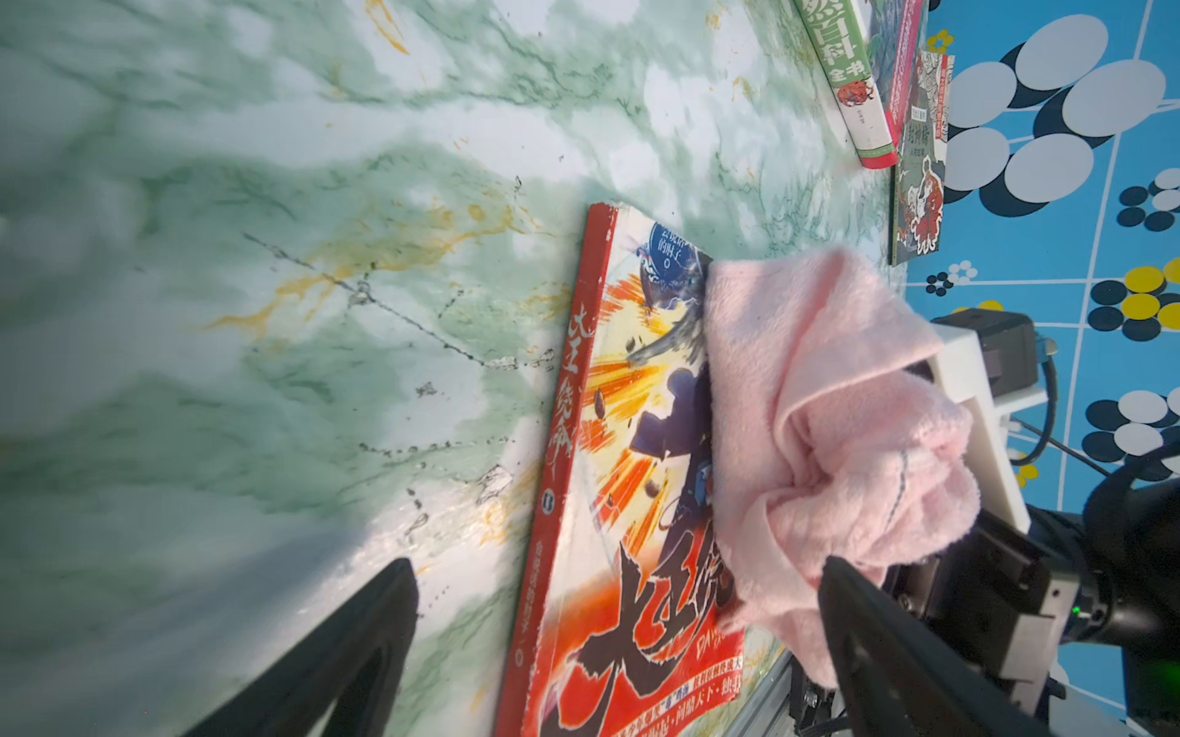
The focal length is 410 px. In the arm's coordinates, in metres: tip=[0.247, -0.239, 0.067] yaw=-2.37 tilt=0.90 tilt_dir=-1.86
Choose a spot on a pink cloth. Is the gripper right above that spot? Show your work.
Pink cloth: pixel (842, 477)
Where the gripper would land: (491, 510)
Error right in the picture ≈ 0.098 m
Error up in the picture ≈ 0.001 m
Picture right, in the arm's axes = (cos(yaw), sin(yaw)) = (cos(-2.37), sin(-2.37)) = (-0.717, -0.697)
Picture up, in the arm's axes = (-sin(yaw), cos(yaw)) = (0.697, -0.717)
Move = error right · picture right + error up · picture up = 0.098 · (-0.717, -0.697) + 0.001 · (0.697, -0.717) = (-0.070, -0.069) m
New position = tip + move = (0.247, -0.239) + (-0.070, -0.069) = (0.177, -0.308) m
Length of the move = √((-0.070)² + (-0.069)²) = 0.098 m
Lined up (within 0.02 m)? 0.098 ≥ 0.02, so no
